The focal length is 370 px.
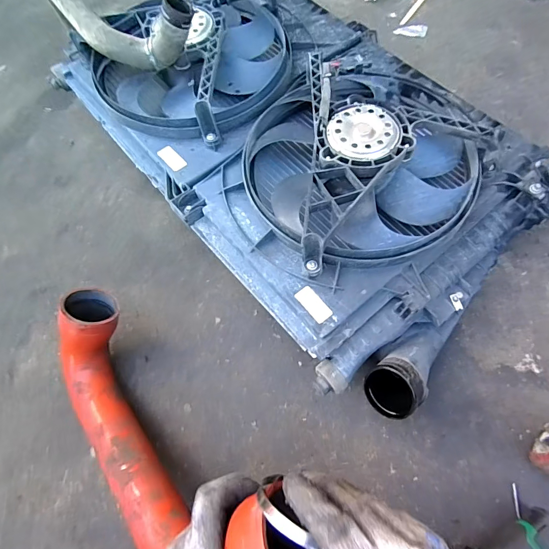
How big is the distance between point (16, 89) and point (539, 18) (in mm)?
1320

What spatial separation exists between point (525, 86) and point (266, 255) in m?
0.762

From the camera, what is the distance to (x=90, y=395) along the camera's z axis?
55.2 centimetres

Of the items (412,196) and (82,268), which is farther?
(82,268)

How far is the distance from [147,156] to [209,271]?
0.221 metres

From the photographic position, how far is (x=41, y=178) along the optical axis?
827 millimetres

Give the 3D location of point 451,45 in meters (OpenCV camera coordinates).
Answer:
(0.435, -0.553, 0.891)

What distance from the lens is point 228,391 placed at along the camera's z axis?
22.62 inches

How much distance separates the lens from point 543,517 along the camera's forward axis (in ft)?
1.392

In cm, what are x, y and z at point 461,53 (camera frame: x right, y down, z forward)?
(45.2, -52.9, 87.7)

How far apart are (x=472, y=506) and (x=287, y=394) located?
0.988 ft

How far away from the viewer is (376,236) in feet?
1.634

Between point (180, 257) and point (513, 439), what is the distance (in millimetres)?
621

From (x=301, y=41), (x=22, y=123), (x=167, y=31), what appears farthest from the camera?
(x=22, y=123)

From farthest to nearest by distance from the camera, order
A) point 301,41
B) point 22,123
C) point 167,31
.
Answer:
point 22,123 > point 301,41 > point 167,31

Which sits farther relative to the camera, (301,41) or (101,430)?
(301,41)

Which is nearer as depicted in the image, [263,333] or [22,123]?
[263,333]

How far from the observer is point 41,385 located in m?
0.629

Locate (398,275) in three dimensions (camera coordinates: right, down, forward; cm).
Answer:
(17.5, 0.3, 49.9)

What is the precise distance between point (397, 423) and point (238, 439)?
0.240m

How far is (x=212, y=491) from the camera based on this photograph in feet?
0.963

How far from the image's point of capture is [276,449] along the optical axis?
1.748ft

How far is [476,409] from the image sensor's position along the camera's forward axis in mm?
530
